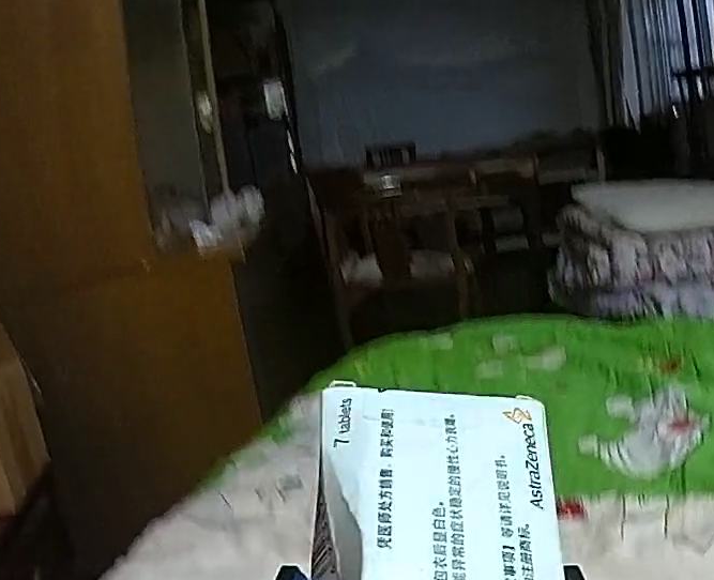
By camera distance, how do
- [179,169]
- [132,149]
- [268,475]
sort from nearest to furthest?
[268,475] → [132,149] → [179,169]

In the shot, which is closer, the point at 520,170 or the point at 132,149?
the point at 132,149

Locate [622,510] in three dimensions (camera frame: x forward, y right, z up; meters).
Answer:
(0.435, 0.194, -0.158)

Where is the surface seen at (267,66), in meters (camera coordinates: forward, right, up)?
(3.997, -0.585, 1.425)

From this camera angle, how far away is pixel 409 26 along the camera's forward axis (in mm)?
3907

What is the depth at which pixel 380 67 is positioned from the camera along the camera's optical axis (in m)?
3.931

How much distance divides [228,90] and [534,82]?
190.5 centimetres

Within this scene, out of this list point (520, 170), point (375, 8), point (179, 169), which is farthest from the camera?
point (375, 8)

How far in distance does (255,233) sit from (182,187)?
18.3cm

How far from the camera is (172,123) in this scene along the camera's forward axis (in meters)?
1.306

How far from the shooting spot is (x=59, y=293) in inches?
40.54

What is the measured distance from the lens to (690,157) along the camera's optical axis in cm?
269.6

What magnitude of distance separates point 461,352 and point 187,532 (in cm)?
45.1

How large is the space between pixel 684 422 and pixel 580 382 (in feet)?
0.518

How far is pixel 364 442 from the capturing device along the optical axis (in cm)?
12.5

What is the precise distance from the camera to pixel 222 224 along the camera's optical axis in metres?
1.578

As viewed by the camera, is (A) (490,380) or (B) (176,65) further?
(B) (176,65)

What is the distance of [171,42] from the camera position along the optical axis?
4.661ft

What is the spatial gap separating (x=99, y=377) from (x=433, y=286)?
46.32 inches

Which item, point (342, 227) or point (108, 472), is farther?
point (342, 227)

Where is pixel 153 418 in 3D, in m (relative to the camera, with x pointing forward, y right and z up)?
(1.074, -0.350, -0.208)

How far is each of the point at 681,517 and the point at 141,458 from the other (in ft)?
3.005

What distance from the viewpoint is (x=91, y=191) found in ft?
3.306
